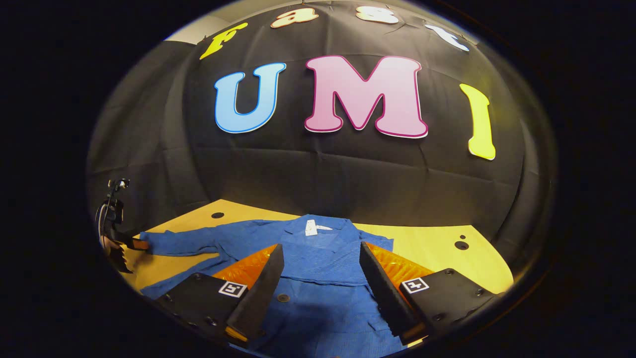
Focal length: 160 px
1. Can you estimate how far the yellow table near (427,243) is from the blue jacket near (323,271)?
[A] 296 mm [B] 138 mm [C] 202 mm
[A]
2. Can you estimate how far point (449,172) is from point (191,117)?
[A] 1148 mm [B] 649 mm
[A]
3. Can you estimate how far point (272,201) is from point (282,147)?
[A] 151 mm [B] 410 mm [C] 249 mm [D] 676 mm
[C]
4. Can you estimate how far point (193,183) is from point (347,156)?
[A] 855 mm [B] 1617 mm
[A]
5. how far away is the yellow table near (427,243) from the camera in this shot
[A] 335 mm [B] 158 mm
[A]
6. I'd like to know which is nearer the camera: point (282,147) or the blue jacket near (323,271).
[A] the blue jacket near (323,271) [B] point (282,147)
[A]
